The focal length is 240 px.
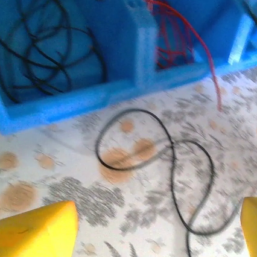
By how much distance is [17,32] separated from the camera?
1.011ft

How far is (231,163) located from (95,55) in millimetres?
248

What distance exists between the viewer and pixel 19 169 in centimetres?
26.1

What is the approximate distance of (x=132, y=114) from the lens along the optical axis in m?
0.316

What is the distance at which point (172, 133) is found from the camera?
32.3cm

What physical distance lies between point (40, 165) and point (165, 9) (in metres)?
0.316

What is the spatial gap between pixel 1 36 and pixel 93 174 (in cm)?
20.1

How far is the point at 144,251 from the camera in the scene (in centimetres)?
26.3

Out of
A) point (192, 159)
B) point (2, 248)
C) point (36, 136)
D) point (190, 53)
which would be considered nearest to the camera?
point (2, 248)

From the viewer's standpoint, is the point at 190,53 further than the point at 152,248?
Yes

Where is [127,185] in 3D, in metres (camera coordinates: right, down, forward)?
(-0.001, 0.068, 0.283)

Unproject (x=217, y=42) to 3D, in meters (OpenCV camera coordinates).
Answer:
(0.129, -0.125, 0.325)

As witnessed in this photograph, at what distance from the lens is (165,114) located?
330 mm

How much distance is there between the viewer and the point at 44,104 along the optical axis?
0.758 ft

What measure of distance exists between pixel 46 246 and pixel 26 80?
254 mm

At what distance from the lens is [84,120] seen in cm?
29.7

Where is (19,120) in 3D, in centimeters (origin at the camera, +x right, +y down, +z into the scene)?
(-9.8, -0.7, 22.4)

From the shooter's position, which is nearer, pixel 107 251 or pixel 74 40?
pixel 107 251

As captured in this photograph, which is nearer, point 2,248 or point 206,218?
point 2,248

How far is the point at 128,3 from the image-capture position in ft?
0.753

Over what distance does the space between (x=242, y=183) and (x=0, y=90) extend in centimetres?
33.1

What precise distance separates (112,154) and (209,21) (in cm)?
23.5

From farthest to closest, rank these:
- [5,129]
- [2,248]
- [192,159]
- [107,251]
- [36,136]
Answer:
[192,159]
[36,136]
[107,251]
[5,129]
[2,248]
